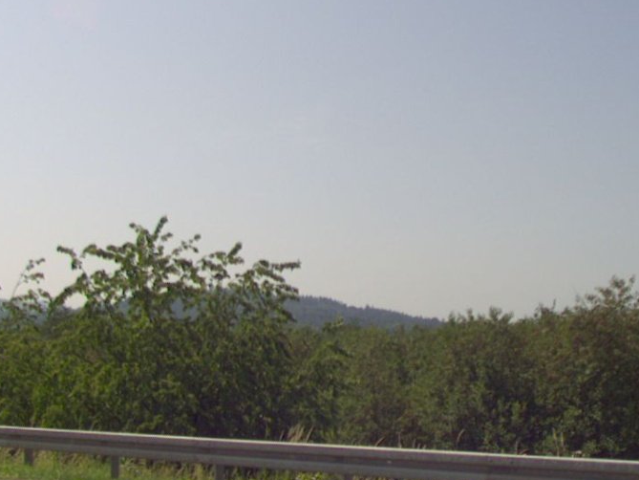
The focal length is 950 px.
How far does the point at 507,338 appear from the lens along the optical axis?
3012 cm

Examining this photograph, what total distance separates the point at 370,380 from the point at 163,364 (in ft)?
38.2

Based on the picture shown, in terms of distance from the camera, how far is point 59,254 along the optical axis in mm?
24987

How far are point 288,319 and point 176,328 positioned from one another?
2.70 metres

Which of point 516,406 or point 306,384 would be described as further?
point 516,406

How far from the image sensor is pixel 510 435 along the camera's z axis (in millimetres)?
27824

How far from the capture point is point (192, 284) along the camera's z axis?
2572 centimetres

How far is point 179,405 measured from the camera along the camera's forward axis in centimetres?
1992

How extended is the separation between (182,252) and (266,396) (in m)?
4.55

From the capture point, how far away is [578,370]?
1115 inches

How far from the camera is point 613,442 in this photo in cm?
2690

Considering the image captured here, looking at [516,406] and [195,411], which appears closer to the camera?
[195,411]

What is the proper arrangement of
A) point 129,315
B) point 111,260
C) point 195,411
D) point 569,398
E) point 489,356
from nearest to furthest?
point 195,411 → point 111,260 → point 129,315 → point 569,398 → point 489,356

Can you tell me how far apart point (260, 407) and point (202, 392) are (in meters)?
2.57

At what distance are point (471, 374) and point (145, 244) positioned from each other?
40.4 ft

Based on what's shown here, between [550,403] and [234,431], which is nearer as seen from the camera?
[234,431]

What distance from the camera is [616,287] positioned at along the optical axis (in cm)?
2797

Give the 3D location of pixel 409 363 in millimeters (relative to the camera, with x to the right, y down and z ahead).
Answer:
(3548, 4767, 37582)

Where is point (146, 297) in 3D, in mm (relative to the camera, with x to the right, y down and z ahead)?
(-4003, 1303, 21935)

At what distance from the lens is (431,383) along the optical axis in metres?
36.9

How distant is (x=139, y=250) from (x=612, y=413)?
13.6 metres

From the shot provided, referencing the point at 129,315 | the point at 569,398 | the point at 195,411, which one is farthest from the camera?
the point at 569,398

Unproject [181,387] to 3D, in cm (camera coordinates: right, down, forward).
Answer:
(-327, 341, 2239)
